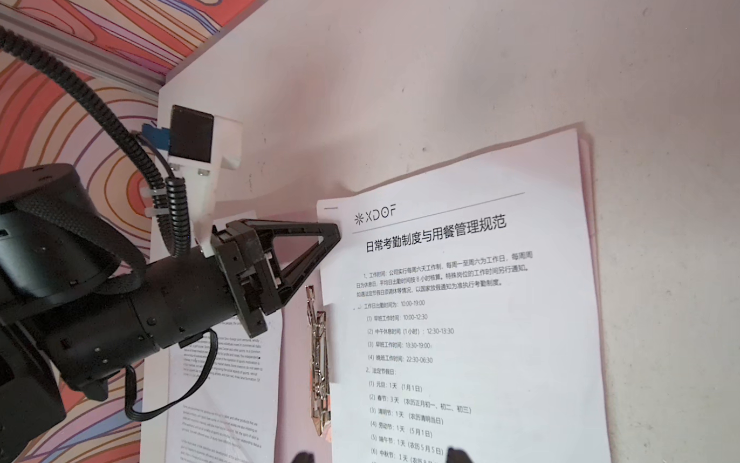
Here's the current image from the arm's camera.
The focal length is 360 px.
Give the 3D distance separating the point at 372,159 and the point at 610,169. (Unit: centimetres) Digits only. Answer: 17.9
From the camera, how far is the point at 624,271? (Unit: centimetres) Digits only. Answer: 19.2
Which one's further back, the point at 372,159 or the point at 129,318? Answer: point at 372,159
